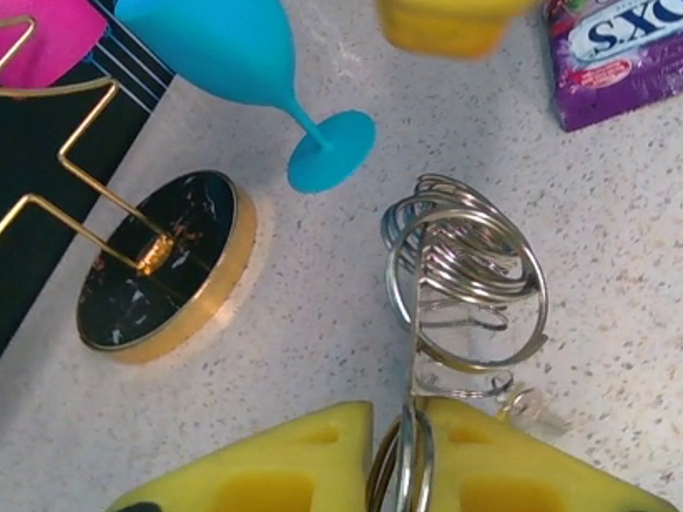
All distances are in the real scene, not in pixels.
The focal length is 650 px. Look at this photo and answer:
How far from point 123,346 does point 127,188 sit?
8.67 inches

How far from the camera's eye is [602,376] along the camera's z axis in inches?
10.61

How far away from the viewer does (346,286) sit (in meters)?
0.38

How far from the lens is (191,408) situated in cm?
40.3

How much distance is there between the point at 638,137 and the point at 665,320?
10.5 centimetres

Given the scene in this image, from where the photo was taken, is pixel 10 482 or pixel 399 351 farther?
pixel 10 482

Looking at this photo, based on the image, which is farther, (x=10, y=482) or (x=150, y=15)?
(x=10, y=482)

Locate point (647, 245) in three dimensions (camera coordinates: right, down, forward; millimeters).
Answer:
(140, -5, 288)

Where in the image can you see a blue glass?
(241, 35)

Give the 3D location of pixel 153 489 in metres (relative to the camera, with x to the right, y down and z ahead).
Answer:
(-0.020, 0.024, 0.071)

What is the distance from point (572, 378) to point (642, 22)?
0.644ft

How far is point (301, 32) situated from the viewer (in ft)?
1.96

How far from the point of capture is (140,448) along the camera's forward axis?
408 mm

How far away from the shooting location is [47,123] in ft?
2.01

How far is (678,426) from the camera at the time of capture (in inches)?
9.57

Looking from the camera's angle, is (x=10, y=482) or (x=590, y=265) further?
(x=10, y=482)

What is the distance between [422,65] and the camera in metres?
0.46

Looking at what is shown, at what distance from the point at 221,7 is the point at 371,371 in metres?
0.21
